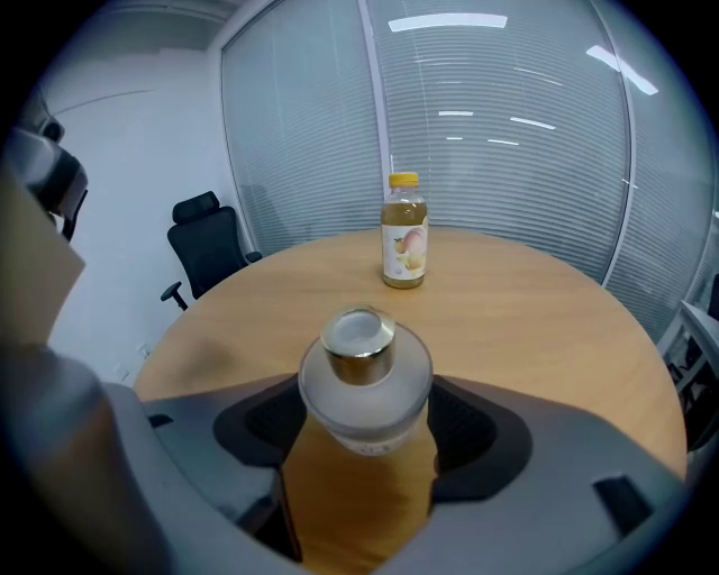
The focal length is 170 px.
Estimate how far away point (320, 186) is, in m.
0.75
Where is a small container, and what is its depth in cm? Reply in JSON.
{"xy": [365, 376], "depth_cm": 6.1}
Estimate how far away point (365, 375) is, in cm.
6.1
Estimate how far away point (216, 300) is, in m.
0.31
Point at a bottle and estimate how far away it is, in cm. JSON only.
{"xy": [406, 208], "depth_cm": 20.5}
